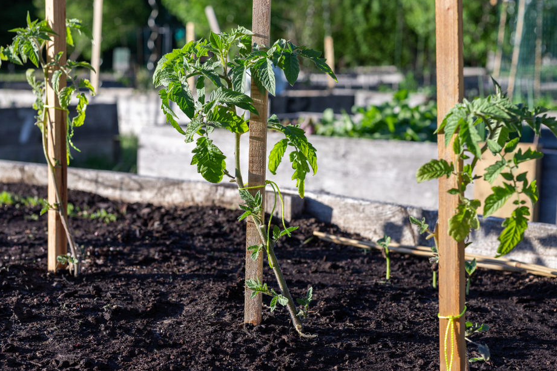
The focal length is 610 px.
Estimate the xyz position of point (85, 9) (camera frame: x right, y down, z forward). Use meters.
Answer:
(-7.44, -6.80, 23.32)

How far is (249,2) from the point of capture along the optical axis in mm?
14848

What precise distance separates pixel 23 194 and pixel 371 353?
11.0ft

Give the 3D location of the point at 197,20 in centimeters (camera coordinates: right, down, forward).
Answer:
(-202, -409, 1502)

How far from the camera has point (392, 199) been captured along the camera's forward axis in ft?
15.1

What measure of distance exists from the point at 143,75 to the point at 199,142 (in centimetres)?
1076

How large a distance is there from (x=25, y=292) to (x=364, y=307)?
1.50m

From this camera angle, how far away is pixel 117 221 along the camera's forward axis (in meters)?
3.91

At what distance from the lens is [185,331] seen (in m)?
2.35

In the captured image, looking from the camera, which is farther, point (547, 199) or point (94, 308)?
point (547, 199)

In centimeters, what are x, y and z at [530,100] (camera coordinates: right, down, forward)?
(344, -116, 828)

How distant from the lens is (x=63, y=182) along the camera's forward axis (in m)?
2.87

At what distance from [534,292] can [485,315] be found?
0.43 meters

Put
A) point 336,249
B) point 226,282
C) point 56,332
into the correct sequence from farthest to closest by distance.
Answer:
point 336,249
point 226,282
point 56,332

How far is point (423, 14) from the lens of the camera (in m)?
17.4

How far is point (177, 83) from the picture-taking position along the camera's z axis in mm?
1924

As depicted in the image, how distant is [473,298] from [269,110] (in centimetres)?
514

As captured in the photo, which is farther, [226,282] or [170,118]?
[226,282]

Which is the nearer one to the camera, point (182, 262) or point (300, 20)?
point (182, 262)

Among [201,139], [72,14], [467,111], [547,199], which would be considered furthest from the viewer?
[72,14]

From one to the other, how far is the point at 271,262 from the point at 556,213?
282cm

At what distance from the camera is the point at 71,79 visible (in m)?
2.57

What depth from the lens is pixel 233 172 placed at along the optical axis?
502 cm
